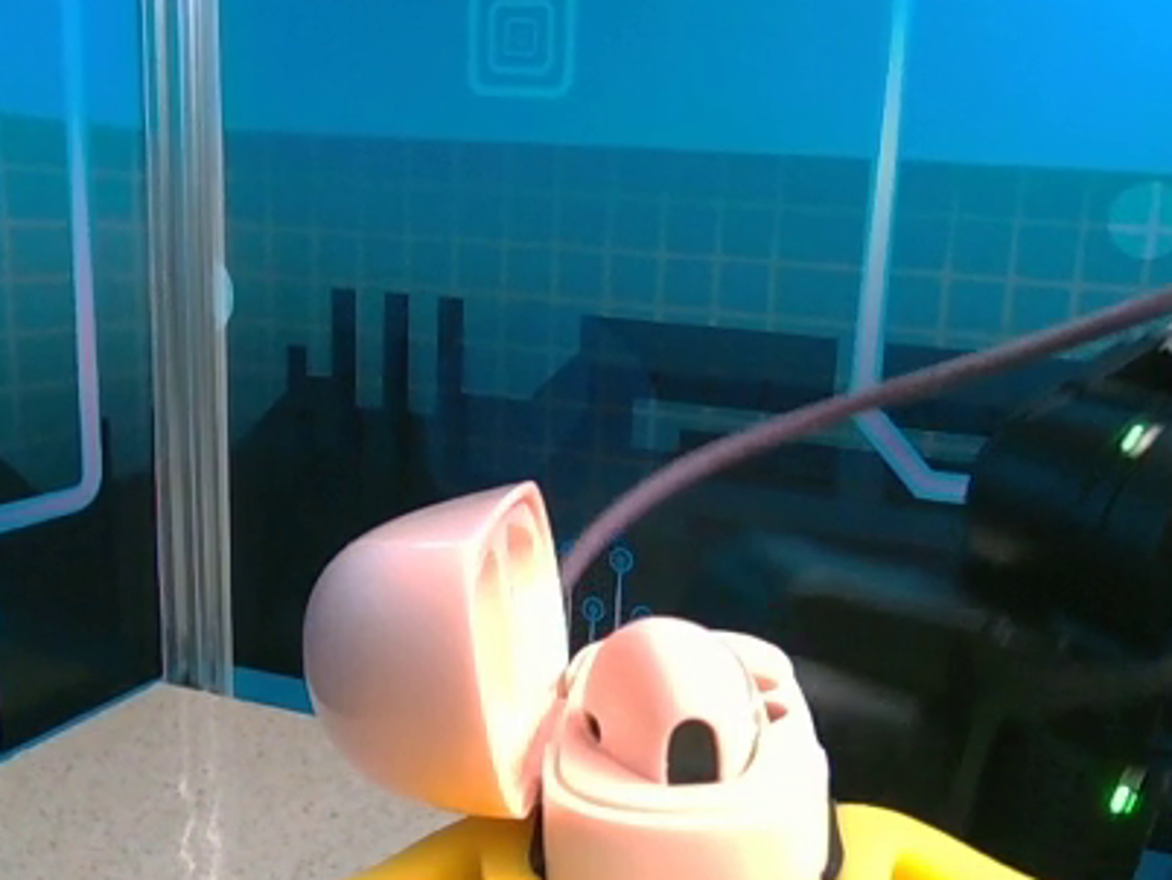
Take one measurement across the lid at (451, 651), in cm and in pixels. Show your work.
Real span ≈ 2.1 cm
Opposite edges: (304, 651), (567, 651)
Span in pixels = 567 − 304 = 263 px
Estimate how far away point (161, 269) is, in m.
0.826
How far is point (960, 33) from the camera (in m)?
0.660
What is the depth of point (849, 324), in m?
0.711
